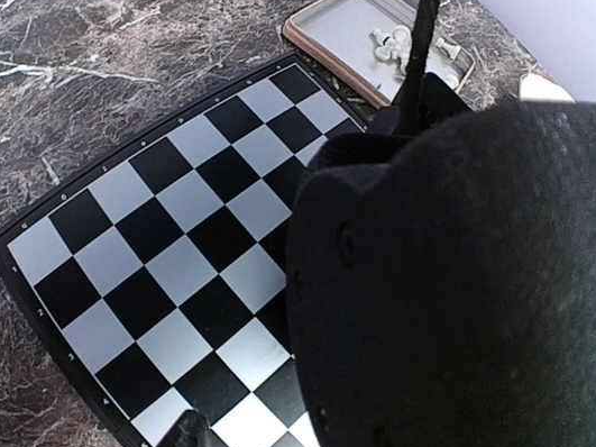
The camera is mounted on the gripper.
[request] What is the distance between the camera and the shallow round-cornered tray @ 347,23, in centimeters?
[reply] 36.4 cm, roughly.
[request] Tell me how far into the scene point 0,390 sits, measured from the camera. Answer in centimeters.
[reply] Roughly 17.1 cm from the viewpoint.
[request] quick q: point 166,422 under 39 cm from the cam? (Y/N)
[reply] Y
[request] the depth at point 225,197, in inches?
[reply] I'd say 9.5 in.
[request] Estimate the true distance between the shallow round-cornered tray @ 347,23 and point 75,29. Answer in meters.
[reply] Around 0.267 m.
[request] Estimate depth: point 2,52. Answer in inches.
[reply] Somewhere near 9.6 in.
